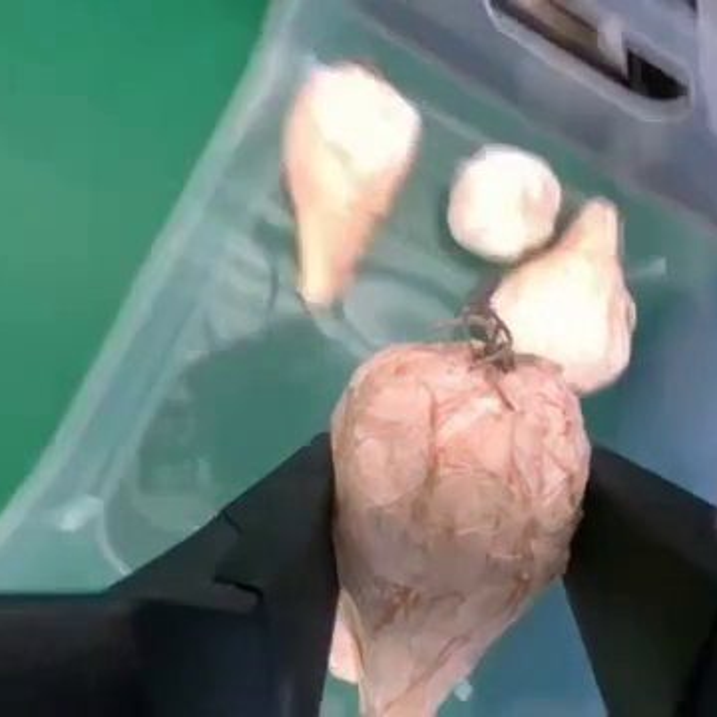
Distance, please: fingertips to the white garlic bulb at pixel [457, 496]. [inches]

Distance is 1.1 in.

